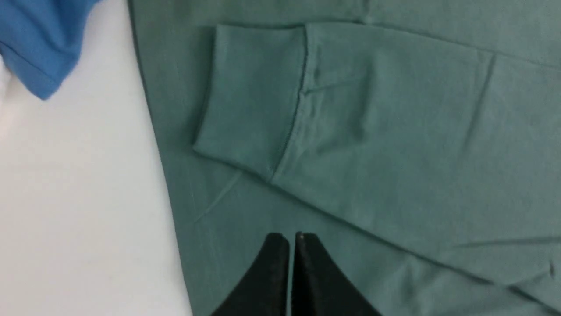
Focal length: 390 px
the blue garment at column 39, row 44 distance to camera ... 217 mm
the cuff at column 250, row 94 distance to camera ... 243 mm
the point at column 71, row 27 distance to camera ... 223 mm
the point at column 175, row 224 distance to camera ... 252 mm
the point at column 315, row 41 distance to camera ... 243 mm
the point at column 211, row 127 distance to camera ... 243 mm
